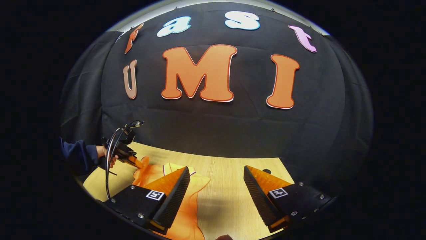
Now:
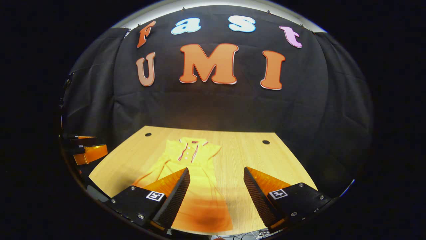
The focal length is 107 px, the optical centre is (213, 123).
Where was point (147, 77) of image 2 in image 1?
[131, 88]
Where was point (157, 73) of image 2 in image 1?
[139, 85]
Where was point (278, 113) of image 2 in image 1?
[285, 137]
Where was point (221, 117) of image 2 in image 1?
[213, 142]
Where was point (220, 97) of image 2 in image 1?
[211, 118]
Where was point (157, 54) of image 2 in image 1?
[139, 62]
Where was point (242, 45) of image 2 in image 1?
[243, 47]
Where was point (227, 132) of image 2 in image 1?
[220, 159]
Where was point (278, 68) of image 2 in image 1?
[291, 79]
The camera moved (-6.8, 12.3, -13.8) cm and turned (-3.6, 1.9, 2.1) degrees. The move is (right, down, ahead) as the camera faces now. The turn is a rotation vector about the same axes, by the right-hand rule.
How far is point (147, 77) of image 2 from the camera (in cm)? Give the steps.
Match in image 1: (131, 88)
Lens distortion: too large to triangulate
Depth ≈ 59.7 cm
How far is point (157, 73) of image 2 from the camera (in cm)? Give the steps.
Match in image 1: (139, 85)
Lens distortion: too large to triangulate
Depth ≈ 57.6 cm
